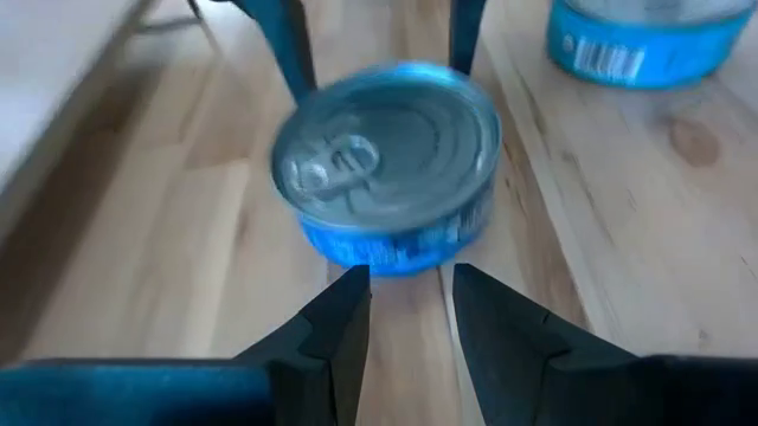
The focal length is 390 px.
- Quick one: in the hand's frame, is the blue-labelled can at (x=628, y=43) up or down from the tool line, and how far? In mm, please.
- up 70 mm
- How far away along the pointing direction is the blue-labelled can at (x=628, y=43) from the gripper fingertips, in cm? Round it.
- 8 cm
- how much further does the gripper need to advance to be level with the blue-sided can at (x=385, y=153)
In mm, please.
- 40 mm
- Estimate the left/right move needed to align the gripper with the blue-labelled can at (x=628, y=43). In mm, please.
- right 96 mm
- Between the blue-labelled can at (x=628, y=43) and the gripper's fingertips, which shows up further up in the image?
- the blue-labelled can at (x=628, y=43)
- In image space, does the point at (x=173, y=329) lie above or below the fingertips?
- below
